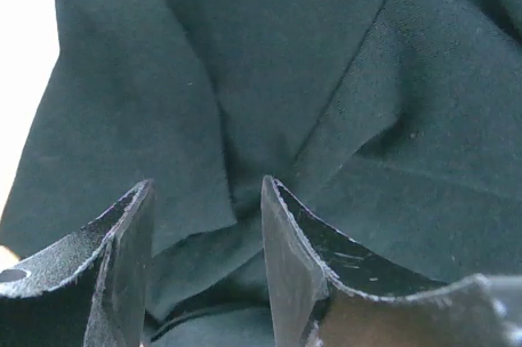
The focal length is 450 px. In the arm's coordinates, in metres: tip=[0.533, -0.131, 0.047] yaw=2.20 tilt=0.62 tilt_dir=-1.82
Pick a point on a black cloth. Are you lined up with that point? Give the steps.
Black cloth: at (280, 17)
Going straight down, the gripper lands at: (234, 157)
Offset right in the picture ~ 0.015 m
Offset up in the picture ~ 0.052 m
Picture right, in the arm's axes = (cos(yaw), sin(yaw)) = (cos(2.20), sin(2.20)) = (-0.589, 0.808)
Picture up, in the arm's axes = (-sin(yaw), cos(yaw)) = (-0.808, -0.589)
Move = offset right * picture right + offset up * picture up = 0.015 * (-0.589, 0.808) + 0.052 * (-0.808, -0.589) = (-0.051, -0.019) m
Goal = tip + move = (0.533, -0.131) + (-0.051, -0.019) = (0.482, -0.150) m
Length of the move = sqrt((-0.051)**2 + (-0.019)**2) = 0.054 m
Lined up (within 0.02 m)? 0.054 >= 0.02, so no
